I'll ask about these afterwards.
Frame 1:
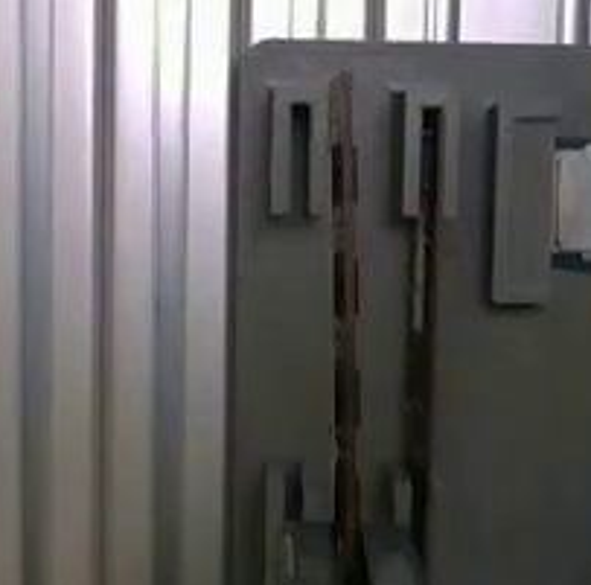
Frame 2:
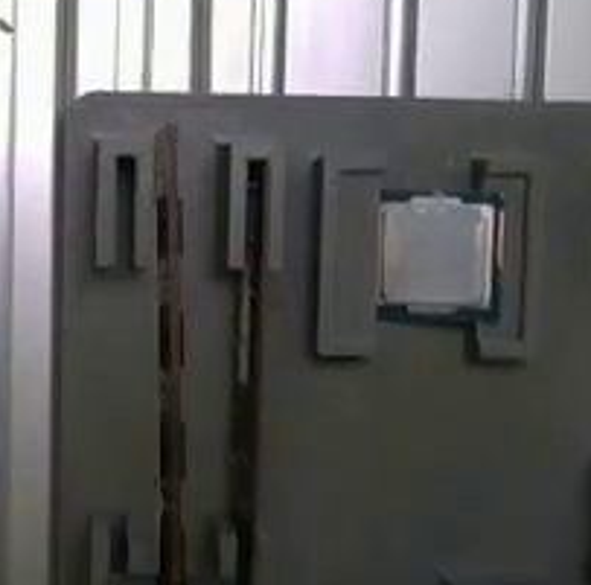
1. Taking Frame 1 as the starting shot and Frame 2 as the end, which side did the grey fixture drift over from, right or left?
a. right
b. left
a. right
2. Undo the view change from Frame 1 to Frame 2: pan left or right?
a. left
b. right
a. left
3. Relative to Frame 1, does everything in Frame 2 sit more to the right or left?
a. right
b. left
b. left
